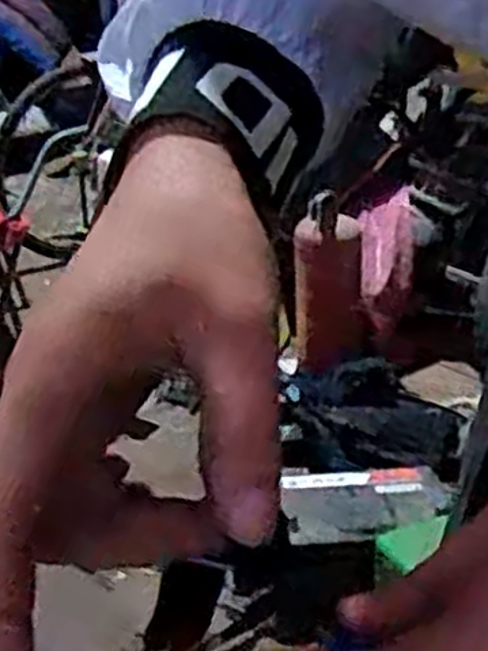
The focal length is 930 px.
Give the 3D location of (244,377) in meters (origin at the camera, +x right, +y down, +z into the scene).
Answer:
(-0.001, 0.013, 0.239)

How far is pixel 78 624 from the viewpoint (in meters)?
1.33

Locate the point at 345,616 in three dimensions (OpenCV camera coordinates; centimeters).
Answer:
(2.6, 7.6, 24.7)

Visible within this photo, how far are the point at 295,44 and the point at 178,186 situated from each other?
3.71 inches

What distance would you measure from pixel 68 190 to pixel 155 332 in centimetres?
240.0

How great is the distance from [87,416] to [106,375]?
1.2 cm

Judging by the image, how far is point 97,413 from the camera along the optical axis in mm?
238

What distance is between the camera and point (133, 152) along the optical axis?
0.29 m

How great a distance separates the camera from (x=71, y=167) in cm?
259.3

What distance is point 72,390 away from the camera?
0.785ft

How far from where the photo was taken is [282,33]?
32.7cm

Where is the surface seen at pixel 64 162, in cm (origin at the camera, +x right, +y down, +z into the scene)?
(-50.5, -45.6, 255.4)

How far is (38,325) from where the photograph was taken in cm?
24.4

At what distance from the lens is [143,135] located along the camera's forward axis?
0.29m

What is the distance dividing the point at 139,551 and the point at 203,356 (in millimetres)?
54

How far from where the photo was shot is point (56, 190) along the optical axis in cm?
253.4

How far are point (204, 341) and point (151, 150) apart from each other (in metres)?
0.07
